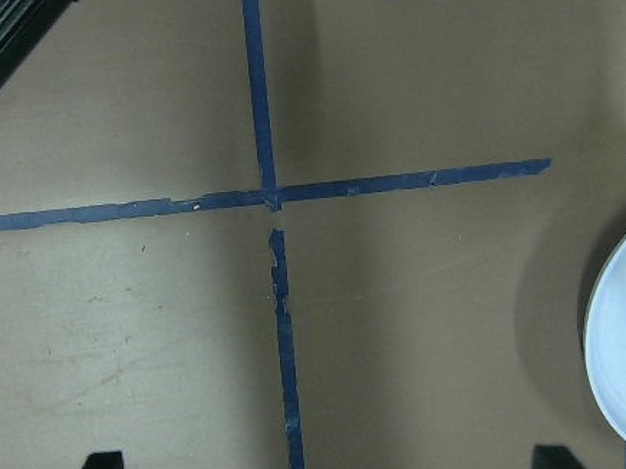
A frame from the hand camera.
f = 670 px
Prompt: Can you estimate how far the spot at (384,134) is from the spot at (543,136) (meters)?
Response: The spot at (384,134) lies at a distance from the spot at (543,136) of about 0.105 m.

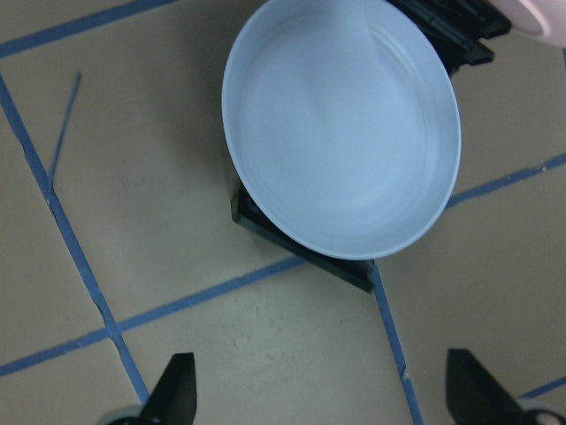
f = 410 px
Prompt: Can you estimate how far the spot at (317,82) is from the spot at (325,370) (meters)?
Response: The spot at (317,82) lies at a distance from the spot at (325,370) of about 0.254 m.

